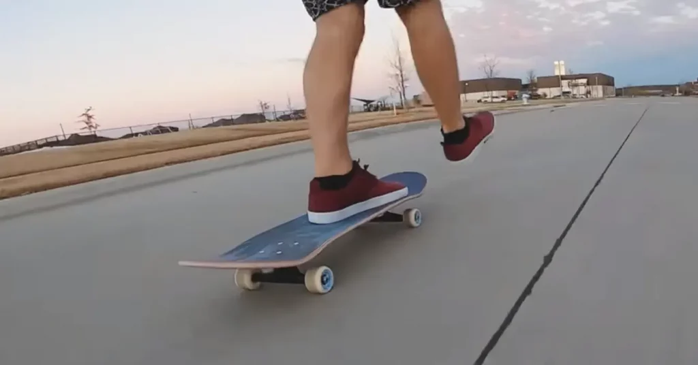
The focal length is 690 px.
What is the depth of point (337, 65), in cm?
168.1
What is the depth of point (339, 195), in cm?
172.1
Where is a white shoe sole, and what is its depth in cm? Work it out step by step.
Pixel: (356, 208)
Edges: (310, 222), (408, 191)
Size in the image = √((408 − 310)² + (222 − 191)²) = 103 px
Real size ≈ 26.3 cm
Distance from the camera = focal length × real size / size in the image = 690 × 26.3 / 103 = 176.2 cm
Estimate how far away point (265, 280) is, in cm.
154.1
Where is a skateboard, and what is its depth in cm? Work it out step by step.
Pixel: (307, 243)
Edges: (185, 265), (426, 184)
Size in the image = √((426 − 185)² + (265 − 184)²) = 254 px
Real size ≈ 56.8 cm
Distance from the camera = focal length × real size / size in the image = 690 × 56.8 / 254 = 154.3 cm
